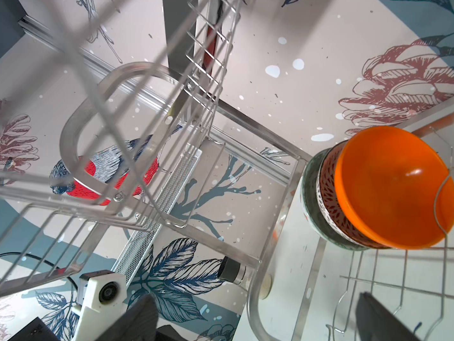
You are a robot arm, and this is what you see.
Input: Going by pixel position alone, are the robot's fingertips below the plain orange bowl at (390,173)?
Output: Yes.
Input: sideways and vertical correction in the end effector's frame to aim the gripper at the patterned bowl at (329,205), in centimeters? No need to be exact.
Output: It's 8 cm to the right and 3 cm down.
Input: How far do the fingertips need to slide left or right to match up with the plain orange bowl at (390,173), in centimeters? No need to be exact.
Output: Looks like 15 cm to the right.
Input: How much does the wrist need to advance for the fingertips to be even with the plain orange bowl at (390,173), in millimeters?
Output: 145 mm in the pointing direction.
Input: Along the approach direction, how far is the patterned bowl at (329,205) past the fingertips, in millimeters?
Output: It's 121 mm.
